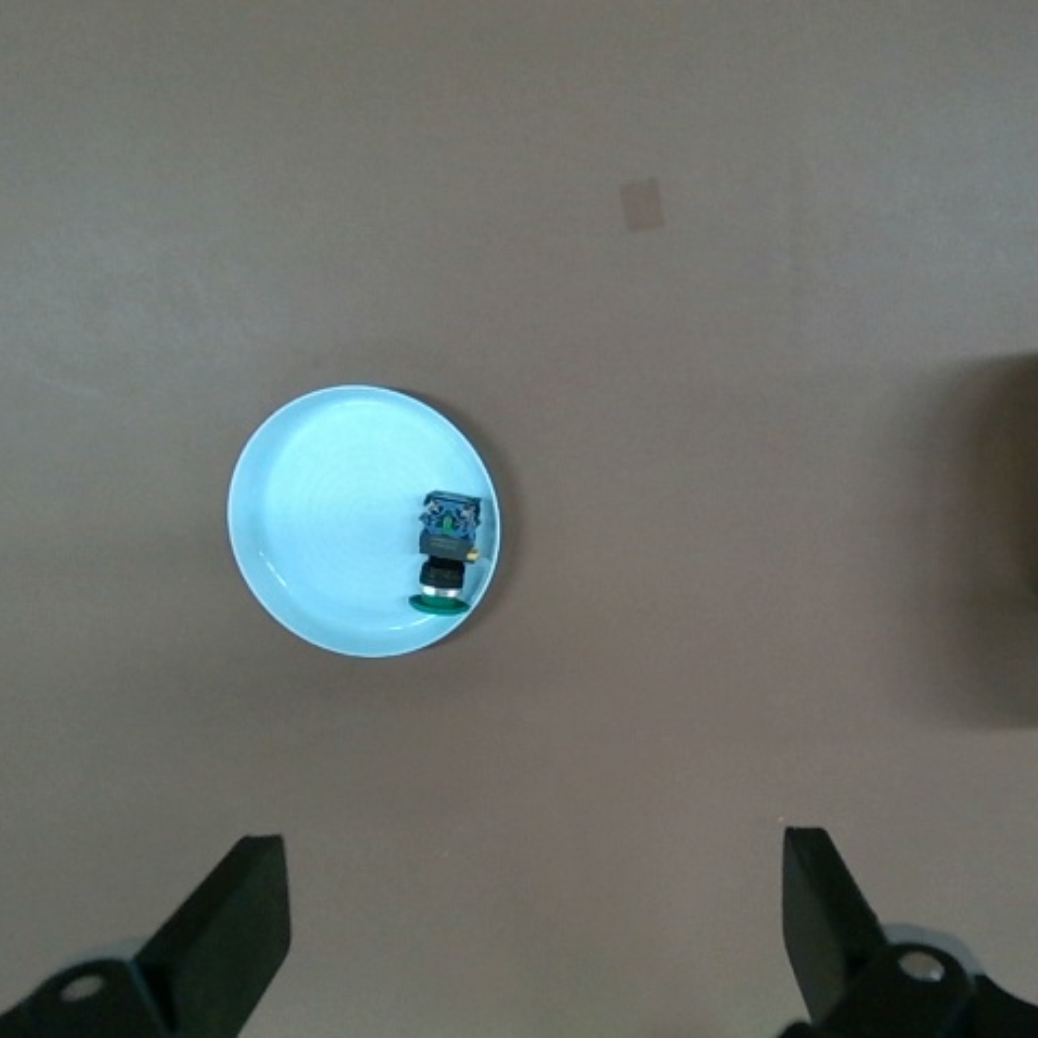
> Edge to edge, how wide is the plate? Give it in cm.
18.6 cm
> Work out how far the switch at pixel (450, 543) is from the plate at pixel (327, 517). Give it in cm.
9.6 cm
